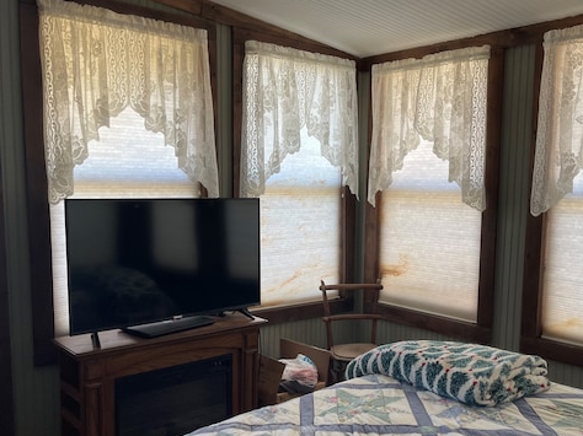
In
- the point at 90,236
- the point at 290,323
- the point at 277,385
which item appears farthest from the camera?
the point at 290,323

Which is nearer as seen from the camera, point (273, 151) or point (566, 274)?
point (566, 274)

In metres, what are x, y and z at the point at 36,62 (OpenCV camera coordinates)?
(-1.21, -0.74, 2.87)

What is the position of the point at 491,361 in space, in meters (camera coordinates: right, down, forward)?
(0.76, 0.55, 2.12)

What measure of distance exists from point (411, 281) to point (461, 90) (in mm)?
1331

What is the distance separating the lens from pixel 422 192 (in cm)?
387

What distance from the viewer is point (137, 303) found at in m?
2.85

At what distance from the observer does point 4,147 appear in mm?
2827

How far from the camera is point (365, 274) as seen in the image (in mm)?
4211

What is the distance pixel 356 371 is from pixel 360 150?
6.82 feet

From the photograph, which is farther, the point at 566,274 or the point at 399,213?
the point at 399,213

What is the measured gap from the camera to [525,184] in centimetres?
327

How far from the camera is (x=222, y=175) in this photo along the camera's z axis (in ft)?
11.7

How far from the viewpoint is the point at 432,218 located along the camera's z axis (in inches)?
151

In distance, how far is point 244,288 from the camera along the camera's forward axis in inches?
129

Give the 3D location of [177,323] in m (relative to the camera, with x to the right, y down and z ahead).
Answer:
(-0.59, 0.55, 3.03)

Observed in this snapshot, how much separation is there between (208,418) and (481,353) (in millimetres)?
1586

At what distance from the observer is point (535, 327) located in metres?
3.22

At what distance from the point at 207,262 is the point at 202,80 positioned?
1.05 metres

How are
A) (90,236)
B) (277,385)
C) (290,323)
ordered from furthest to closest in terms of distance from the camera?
(290,323) → (277,385) → (90,236)

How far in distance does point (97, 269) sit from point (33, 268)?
0.41 meters

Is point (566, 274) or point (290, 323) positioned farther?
point (290, 323)

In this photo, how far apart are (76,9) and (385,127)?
6.66 ft
